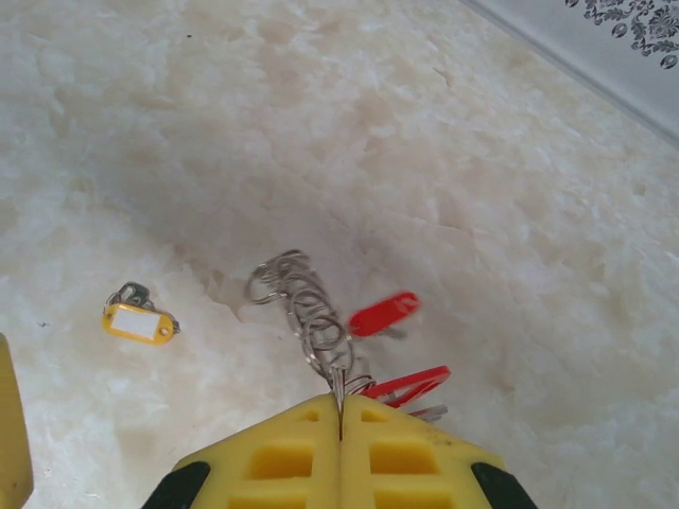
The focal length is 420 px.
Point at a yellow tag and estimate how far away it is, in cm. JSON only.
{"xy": [131, 322], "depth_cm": 28.8}
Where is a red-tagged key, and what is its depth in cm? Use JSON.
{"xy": [378, 317], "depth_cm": 31.9}
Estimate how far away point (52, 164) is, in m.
0.33
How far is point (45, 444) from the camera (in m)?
0.26
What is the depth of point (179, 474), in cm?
6.2
